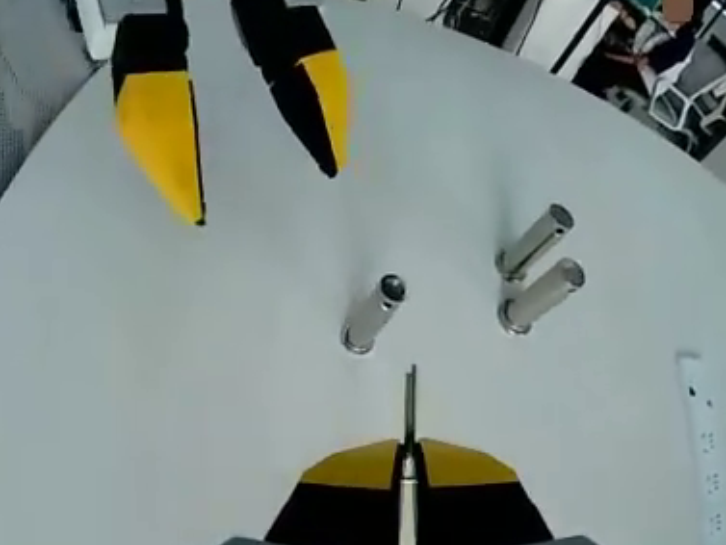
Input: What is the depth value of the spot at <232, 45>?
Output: It's roughly 13.1 in from the lens.
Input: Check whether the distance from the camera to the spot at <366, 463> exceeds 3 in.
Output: Yes.
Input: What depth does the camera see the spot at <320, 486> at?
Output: Roughly 3.2 in from the viewpoint.
